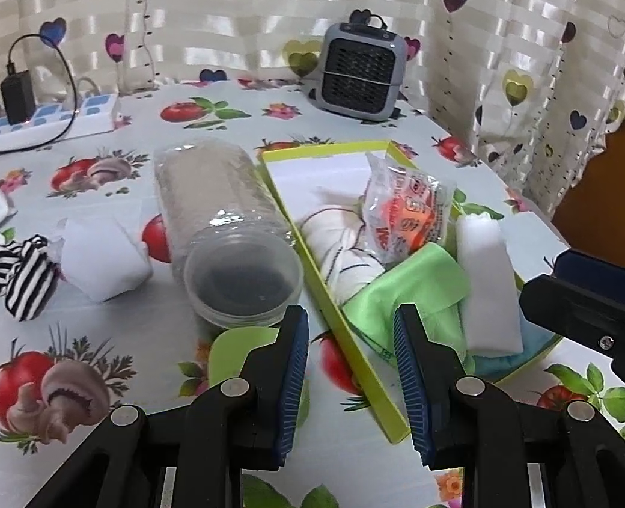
**How far is the white embroidered cloth at 343,246 from where the picture was taken? Tell me briefly.**
Looks like 9.7 inches.

**I want the depth gap: how far behind the yellow-green box at 370,378 is the grey mini heater at 358,71? Tell me briefly.**
That's about 9.7 inches.

**Give me the range from the camera to the green cloth at 418,288. Tell me briefly.**
About 8.9 inches from the camera.

**Under 4 inches from the camera, the white folded cloth at 490,288?**
no

